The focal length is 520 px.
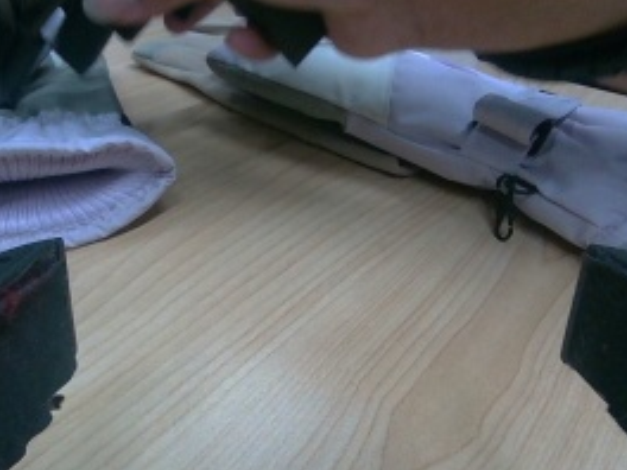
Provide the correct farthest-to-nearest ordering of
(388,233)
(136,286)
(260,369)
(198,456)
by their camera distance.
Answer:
1. (388,233)
2. (136,286)
3. (260,369)
4. (198,456)

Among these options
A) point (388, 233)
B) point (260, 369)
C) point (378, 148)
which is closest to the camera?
point (260, 369)

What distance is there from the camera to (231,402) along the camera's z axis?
151 mm

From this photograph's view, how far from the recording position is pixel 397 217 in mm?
240

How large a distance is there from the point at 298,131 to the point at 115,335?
171mm

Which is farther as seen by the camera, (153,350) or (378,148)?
(378,148)

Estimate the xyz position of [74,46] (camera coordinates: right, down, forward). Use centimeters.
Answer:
(-12.3, -9.7, 25.7)

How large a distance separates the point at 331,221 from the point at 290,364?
84 millimetres

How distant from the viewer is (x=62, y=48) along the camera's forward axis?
259 mm

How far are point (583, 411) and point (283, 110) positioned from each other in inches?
8.85

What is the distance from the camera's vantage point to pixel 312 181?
0.262 meters

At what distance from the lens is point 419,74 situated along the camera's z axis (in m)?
0.259

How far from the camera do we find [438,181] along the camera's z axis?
271 mm

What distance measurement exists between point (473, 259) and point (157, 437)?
0.465 ft

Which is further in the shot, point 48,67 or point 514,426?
point 48,67

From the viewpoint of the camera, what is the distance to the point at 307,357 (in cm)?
16.7

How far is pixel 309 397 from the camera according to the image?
0.155m

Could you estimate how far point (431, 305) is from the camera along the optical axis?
19.3cm

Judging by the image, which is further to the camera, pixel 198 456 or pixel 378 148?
pixel 378 148

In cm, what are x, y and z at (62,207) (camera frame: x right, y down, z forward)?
(-10.1, -1.1, 20.1)

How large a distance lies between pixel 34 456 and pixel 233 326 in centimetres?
7.1

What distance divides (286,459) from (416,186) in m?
0.164

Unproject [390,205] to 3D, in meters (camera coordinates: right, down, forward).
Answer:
(0.036, -0.014, 0.247)
